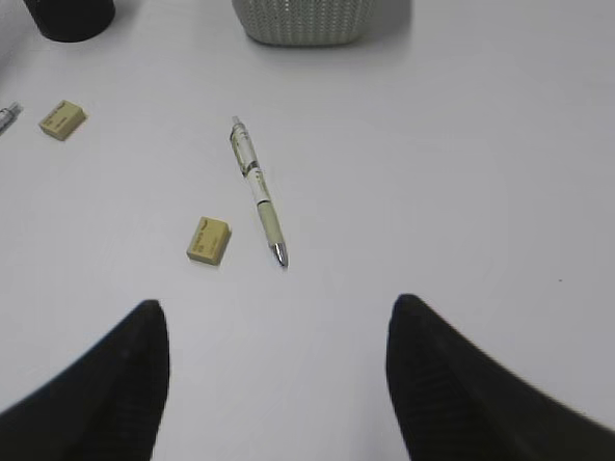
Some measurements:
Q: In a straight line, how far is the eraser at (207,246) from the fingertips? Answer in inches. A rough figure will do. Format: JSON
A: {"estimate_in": 10}
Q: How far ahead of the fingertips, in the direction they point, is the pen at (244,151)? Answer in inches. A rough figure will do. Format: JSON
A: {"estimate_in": 12}
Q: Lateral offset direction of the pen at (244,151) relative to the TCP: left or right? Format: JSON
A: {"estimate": "left"}
